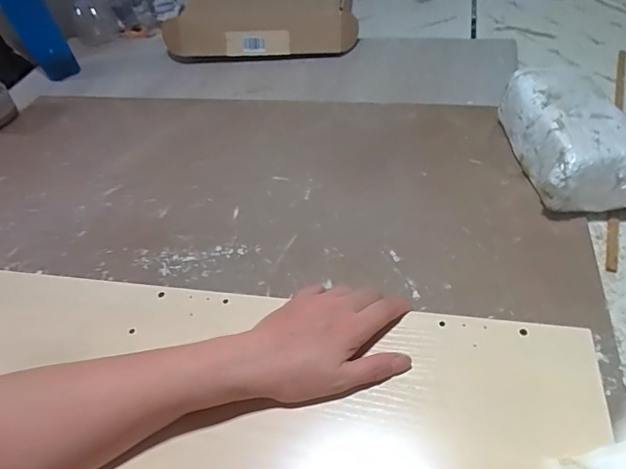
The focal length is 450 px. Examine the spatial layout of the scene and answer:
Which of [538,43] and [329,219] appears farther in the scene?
[538,43]

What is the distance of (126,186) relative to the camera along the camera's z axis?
2.639 feet

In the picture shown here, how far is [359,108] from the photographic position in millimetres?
858

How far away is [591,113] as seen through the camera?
0.588 meters

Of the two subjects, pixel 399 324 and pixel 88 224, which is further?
pixel 88 224

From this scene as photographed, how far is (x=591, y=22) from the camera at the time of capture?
3.264 feet

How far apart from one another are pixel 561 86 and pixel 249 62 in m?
0.672

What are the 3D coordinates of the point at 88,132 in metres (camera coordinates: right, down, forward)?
(-0.469, -0.212, 0.987)

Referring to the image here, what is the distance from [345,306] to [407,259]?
0.268 metres

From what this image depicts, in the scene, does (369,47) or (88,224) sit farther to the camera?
(369,47)

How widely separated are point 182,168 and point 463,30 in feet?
2.402

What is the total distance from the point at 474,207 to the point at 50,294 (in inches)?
21.15

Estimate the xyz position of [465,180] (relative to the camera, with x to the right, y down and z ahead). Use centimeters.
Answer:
(23.8, -8.3, 68.9)

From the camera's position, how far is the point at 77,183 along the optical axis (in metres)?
0.841

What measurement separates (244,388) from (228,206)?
439mm

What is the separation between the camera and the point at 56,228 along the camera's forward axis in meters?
0.741

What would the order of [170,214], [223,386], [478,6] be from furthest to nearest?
[478,6]
[170,214]
[223,386]

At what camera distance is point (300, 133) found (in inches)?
33.81

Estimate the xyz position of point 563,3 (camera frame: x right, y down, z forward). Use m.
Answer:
(0.603, -0.552, 1.079)

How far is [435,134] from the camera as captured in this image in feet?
2.526

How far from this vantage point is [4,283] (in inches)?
18.81

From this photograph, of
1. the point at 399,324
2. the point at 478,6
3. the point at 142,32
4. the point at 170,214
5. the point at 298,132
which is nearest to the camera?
the point at 399,324

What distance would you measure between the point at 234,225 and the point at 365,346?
0.376 metres
